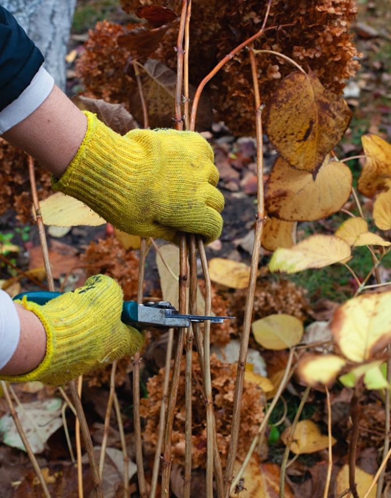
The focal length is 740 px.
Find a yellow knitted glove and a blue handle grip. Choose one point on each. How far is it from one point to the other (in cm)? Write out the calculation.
Yellow knitted glove: at (147, 181), depth: about 72.0 cm
Blue handle grip: at (48, 296), depth: about 70.3 cm
Gap in the image plane: about 14.4 cm
Depth gap = 72.0 - 70.3 = 1.7 cm
Total distance = sqrt(gap in the image plane^2 + depth gap^2) = sqrt(14.4^2 + 1.7^2) = 14.5 cm
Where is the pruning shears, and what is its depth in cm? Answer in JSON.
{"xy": [138, 313], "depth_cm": 69.1}
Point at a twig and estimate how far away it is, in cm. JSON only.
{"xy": [182, 271], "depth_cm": 71.6}
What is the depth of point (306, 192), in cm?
82.5
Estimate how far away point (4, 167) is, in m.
0.937
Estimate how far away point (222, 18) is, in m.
0.840
